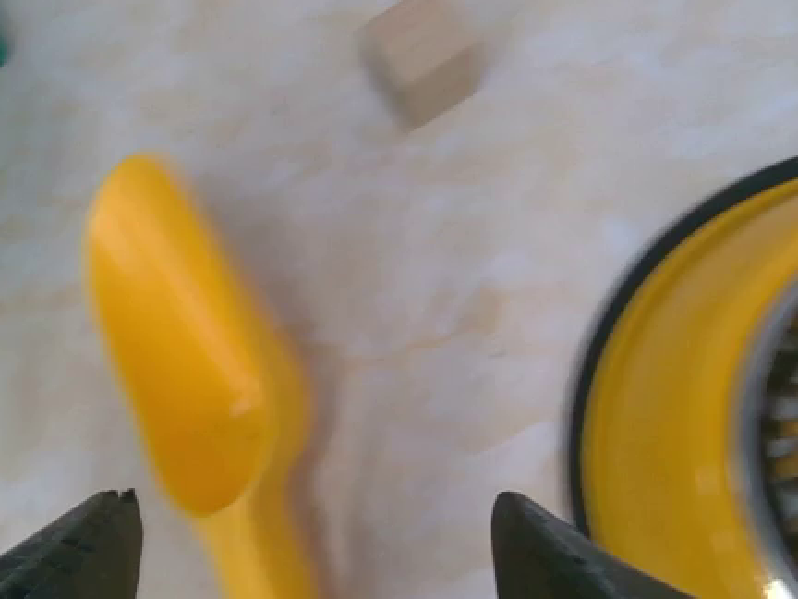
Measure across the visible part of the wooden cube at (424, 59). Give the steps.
Real size ≈ 4.0 cm
Edges: (390, 7), (454, 105)
Size in the image = √((454 - 390)² + (105 - 7)²) = 117 px
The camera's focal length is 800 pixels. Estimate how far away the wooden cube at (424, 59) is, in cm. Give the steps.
Distance = focal length · real size / size in the image = 800 · 4.0 / 117 = 27.4 cm
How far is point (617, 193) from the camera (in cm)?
28.0
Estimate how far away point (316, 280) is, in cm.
29.7
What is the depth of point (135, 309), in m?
0.260
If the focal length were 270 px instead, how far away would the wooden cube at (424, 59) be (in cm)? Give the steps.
Distance = focal length · real size / size in the image = 270 · 4.0 / 117 = 9.2 cm
